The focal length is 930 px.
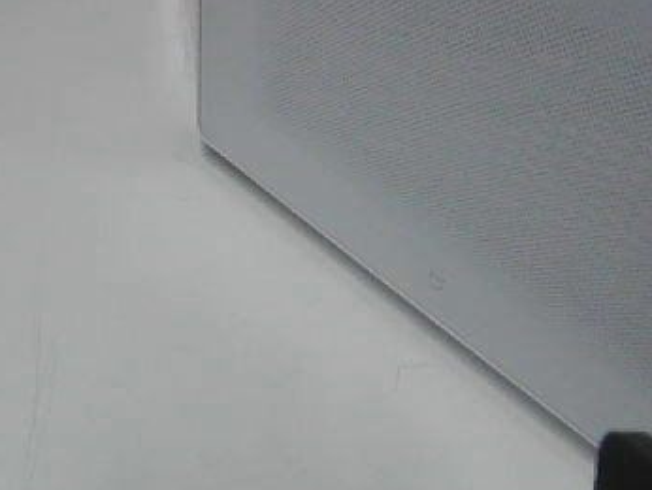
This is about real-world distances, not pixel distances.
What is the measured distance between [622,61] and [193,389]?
0.773 feet

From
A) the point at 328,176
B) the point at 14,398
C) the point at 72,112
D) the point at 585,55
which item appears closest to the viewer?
the point at 585,55

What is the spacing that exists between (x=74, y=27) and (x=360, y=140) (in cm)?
28.5

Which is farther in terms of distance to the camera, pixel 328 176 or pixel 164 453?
pixel 328 176

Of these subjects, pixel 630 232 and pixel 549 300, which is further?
pixel 549 300

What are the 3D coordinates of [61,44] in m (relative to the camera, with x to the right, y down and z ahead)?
(-0.175, -0.133, 0.613)

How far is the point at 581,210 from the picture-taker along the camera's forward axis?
35.7 cm

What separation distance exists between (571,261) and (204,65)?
230mm

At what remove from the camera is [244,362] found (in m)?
0.45

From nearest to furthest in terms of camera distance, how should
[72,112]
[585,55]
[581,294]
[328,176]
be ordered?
[585,55] < [581,294] < [328,176] < [72,112]

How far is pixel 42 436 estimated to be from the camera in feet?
1.34

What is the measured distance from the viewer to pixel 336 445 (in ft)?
1.37

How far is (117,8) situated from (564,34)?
40.1 centimetres

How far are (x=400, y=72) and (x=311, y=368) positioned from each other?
14.7cm

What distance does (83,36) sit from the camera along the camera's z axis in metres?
0.62

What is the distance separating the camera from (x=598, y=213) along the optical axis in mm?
352

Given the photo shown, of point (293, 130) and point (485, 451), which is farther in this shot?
point (293, 130)

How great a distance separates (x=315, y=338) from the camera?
1.512ft

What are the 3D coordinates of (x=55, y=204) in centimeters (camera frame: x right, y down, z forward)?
(-15.1, -2.3, 51.1)

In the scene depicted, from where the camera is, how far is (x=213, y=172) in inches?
21.18

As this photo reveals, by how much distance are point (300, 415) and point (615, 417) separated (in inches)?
5.34

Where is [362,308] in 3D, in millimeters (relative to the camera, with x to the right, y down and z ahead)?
(19, 32, 476)

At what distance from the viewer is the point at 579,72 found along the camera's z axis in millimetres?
328
